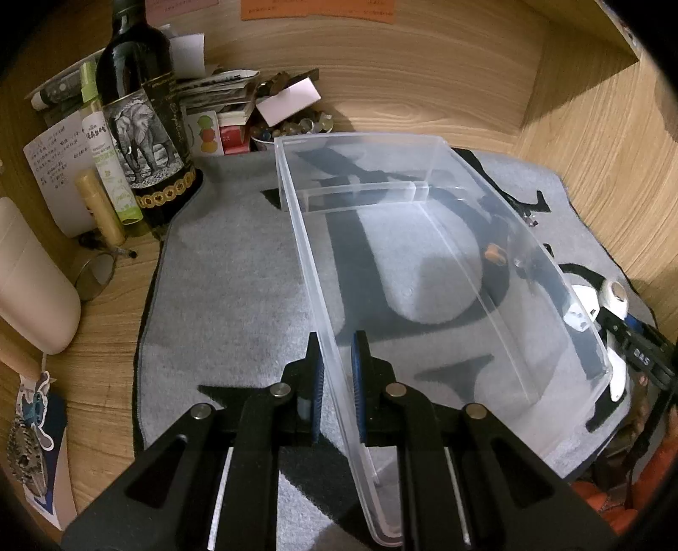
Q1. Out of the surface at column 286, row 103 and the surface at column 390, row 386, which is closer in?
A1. the surface at column 390, row 386

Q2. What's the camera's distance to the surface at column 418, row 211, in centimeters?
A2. 26.2 cm

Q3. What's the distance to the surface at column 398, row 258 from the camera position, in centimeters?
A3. 21.9 cm

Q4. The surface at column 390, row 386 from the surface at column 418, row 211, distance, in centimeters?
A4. 22.2 cm

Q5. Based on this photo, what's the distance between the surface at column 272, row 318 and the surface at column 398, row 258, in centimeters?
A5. 11.5 cm

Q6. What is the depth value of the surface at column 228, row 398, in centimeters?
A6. 14.0 cm

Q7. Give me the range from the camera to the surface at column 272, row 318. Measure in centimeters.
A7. 17.9 cm

